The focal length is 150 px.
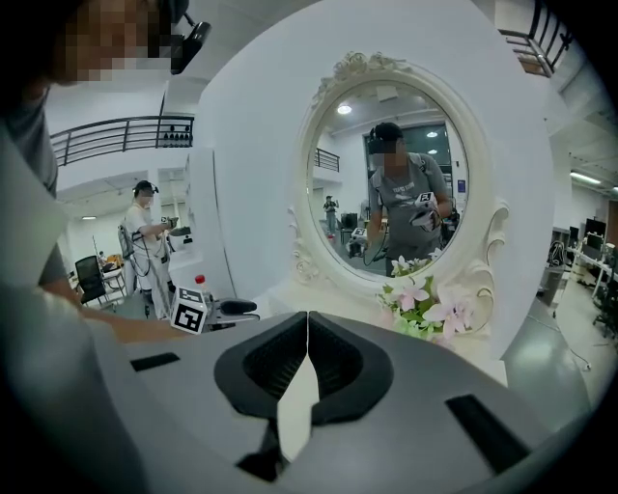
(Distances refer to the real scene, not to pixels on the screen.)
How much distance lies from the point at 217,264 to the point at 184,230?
137.3cm

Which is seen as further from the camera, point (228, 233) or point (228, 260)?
point (228, 260)

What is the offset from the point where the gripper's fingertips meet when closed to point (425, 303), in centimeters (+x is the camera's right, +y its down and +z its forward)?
(22.5, 5.9, 11.8)

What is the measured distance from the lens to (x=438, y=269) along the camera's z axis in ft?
0.86

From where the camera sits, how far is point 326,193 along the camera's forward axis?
47.3cm

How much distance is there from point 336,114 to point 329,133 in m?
0.07

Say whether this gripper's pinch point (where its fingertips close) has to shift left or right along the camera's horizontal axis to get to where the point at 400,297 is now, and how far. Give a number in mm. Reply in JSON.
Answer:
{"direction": "right", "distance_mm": 192}

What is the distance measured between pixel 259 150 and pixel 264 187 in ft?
0.63

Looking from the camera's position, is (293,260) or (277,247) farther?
(277,247)

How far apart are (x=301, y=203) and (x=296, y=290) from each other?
1.132 feet

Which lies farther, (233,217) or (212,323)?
(233,217)

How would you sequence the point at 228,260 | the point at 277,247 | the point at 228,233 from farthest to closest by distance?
the point at 228,260, the point at 228,233, the point at 277,247

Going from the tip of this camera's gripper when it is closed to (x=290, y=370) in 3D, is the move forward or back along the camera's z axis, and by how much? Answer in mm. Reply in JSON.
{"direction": "back", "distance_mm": 24}

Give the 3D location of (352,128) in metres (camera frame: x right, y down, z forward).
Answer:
(0.123, -0.334, 0.350)

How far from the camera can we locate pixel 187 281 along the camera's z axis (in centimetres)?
118.6

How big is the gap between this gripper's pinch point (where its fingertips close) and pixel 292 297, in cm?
46.0

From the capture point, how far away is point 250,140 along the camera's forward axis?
670mm

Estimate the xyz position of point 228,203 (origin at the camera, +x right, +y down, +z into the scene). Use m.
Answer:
(-0.669, -0.337, 1.082)

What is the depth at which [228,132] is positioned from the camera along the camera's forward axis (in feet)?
2.84

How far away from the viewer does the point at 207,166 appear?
119.3 centimetres

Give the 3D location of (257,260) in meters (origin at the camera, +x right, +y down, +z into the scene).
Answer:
(-0.345, 0.109, 0.919)

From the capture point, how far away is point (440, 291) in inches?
7.34

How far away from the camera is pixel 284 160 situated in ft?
1.74

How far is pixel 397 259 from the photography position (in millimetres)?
388

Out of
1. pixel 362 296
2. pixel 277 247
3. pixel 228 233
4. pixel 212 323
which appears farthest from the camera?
pixel 228 233

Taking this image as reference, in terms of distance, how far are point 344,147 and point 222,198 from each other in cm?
120.6

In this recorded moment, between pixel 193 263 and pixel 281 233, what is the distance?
120.2cm
